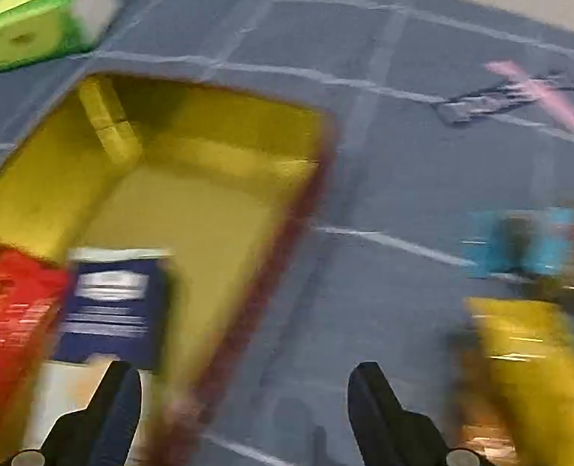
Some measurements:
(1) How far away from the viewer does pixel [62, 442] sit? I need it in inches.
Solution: Approximately 2.9 in.
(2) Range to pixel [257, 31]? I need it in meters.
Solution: Pixel [257, 31] sits about 0.374 m away.
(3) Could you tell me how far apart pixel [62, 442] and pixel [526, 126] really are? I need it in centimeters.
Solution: It comes to 32.1 cm.
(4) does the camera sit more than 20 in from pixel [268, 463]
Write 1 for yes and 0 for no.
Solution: 0
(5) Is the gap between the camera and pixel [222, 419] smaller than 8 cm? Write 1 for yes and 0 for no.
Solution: 0
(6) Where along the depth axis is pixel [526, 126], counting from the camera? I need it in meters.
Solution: Looks like 0.288 m.
